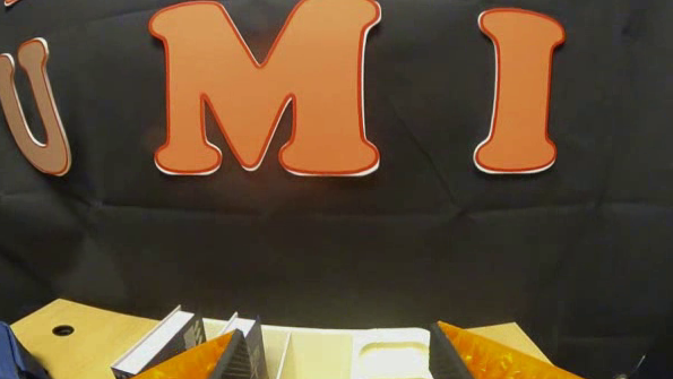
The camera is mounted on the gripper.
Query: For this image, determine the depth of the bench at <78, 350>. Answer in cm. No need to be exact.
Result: About 51 cm.
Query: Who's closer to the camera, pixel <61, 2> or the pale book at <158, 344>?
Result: The pale book at <158, 344>.
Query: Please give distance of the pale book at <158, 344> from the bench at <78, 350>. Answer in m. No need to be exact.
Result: About 0.45 m.
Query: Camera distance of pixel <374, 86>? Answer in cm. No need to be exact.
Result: About 46 cm.
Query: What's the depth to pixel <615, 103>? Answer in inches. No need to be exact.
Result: About 17 in.
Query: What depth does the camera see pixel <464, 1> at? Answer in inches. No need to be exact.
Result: About 16 in.
